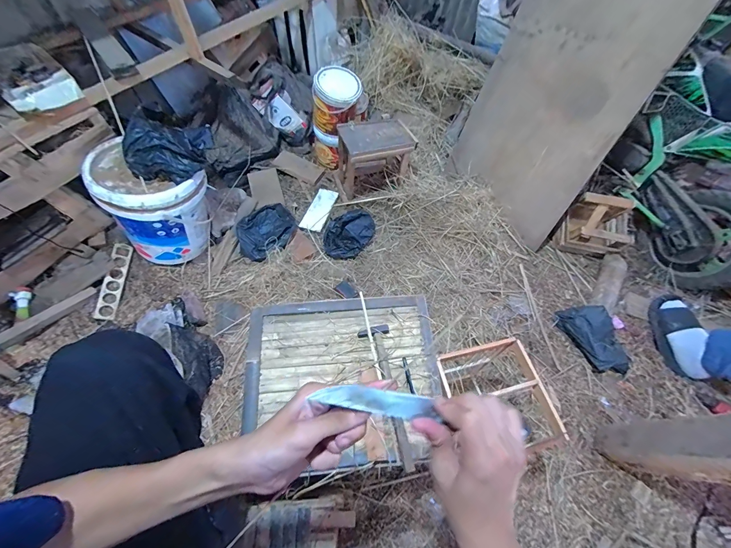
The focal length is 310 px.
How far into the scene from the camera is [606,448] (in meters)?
0.860

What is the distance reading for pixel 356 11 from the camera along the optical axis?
1.537 metres

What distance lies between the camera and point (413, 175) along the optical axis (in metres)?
1.340

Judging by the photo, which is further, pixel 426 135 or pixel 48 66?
pixel 426 135

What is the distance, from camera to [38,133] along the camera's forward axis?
824mm

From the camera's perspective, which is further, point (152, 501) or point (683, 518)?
point (683, 518)

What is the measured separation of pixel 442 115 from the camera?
1647mm

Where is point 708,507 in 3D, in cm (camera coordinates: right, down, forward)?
(91.0, 61.8, 83.2)

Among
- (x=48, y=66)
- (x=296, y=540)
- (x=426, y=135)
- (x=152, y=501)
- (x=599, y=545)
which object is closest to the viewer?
(x=152, y=501)

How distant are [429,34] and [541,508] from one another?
1.944 metres

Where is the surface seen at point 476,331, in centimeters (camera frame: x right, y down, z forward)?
(38.2, 20.0, 108.0)

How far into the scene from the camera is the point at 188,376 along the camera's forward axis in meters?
0.915

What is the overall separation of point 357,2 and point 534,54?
938 mm

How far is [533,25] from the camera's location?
103.9 cm

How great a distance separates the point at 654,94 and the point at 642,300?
0.782m

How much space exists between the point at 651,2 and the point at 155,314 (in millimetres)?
1707

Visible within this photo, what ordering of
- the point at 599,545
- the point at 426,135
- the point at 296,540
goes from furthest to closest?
the point at 426,135
the point at 599,545
the point at 296,540

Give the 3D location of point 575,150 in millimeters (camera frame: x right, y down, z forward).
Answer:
(736, -431, 1099)

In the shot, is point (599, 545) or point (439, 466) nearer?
point (439, 466)

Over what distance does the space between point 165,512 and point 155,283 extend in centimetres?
103.3

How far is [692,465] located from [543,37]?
4.064 feet

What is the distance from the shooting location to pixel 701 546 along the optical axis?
30.55 inches

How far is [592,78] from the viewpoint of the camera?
1.016 metres
